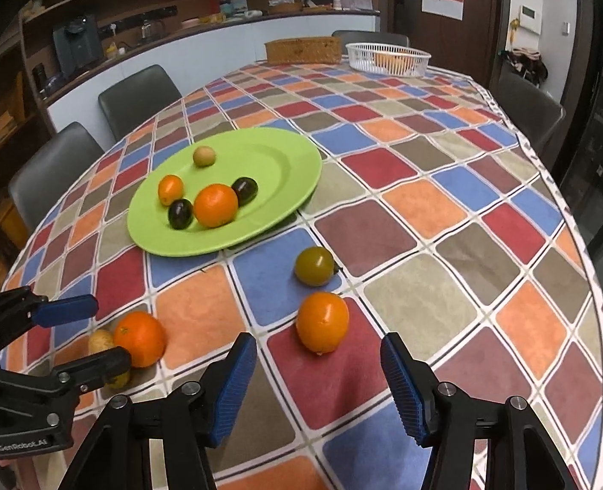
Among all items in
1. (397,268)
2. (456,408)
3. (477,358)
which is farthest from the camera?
(397,268)

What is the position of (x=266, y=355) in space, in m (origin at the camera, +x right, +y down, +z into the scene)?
(-0.023, 0.071, 0.158)

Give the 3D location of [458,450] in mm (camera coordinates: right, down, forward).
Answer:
(40, 53, 44)

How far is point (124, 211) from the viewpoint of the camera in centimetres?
28.8

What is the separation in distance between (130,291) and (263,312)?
0.135 m

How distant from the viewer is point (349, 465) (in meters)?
0.107

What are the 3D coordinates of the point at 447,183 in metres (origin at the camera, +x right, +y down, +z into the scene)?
(0.162, -0.073, 0.258)

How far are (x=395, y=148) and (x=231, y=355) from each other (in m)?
0.311

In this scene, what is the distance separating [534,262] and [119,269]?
413 millimetres

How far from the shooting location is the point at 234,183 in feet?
0.789

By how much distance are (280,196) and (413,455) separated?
0.746ft

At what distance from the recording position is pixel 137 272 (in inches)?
8.56

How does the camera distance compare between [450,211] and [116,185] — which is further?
[116,185]

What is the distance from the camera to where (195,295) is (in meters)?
0.193

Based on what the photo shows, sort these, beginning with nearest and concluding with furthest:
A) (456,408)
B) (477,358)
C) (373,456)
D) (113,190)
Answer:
(456,408)
(373,456)
(477,358)
(113,190)

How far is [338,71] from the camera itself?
25.21 inches

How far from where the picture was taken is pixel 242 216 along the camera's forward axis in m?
0.237

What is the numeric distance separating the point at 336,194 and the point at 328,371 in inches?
6.55

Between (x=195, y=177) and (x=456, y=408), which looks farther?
(x=195, y=177)

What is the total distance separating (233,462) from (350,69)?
0.882 metres

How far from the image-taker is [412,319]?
0.163m

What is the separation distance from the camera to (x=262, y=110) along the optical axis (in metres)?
0.442

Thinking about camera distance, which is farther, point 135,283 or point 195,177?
point 195,177
